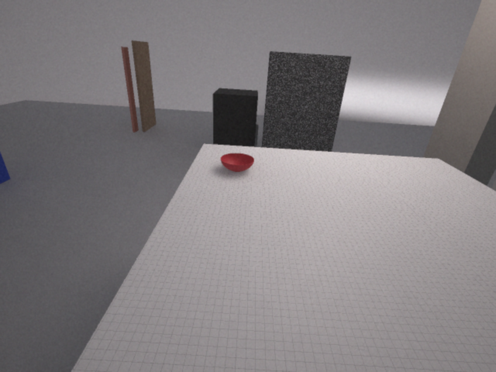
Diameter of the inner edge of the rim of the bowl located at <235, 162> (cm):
12 cm
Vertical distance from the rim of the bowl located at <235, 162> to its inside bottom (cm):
4 cm
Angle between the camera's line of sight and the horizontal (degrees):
27 degrees
